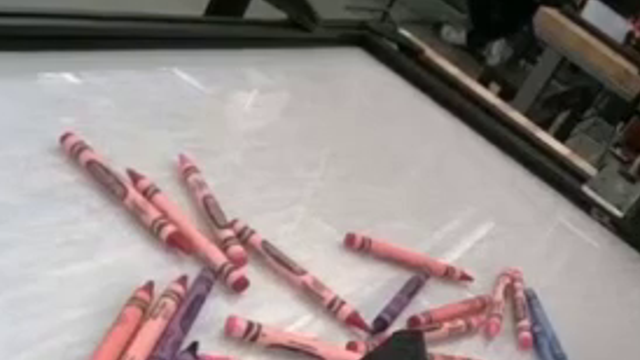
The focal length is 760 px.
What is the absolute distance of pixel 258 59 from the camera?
657 mm

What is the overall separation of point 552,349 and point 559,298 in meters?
0.090

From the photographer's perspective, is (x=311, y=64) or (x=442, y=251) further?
(x=311, y=64)

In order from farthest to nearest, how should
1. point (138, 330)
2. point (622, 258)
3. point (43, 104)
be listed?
point (622, 258) → point (43, 104) → point (138, 330)

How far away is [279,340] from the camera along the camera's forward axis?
0.338 metres

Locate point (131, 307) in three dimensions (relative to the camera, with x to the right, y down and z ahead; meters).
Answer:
(-0.070, 0.050, 0.308)

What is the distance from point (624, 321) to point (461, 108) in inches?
12.26

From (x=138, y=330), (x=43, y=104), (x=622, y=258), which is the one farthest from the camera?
(x=622, y=258)

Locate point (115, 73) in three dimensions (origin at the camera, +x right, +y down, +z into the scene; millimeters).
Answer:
(-121, -64, 500)

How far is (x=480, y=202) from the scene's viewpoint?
611 millimetres

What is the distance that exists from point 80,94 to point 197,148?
2.66 inches

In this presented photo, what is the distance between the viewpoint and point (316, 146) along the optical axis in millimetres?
556

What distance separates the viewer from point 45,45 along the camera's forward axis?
0.480 metres

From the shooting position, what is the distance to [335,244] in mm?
444

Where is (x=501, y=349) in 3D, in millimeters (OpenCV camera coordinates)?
(104, 97, 420)

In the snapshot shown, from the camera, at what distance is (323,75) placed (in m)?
0.706

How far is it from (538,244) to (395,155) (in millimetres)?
136

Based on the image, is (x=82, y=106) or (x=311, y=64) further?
(x=311, y=64)

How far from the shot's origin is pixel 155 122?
47.3 centimetres

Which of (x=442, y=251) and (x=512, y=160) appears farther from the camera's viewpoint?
(x=512, y=160)

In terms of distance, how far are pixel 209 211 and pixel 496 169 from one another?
379mm

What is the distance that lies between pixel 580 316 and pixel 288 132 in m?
0.245

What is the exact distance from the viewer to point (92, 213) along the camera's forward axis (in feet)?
1.208
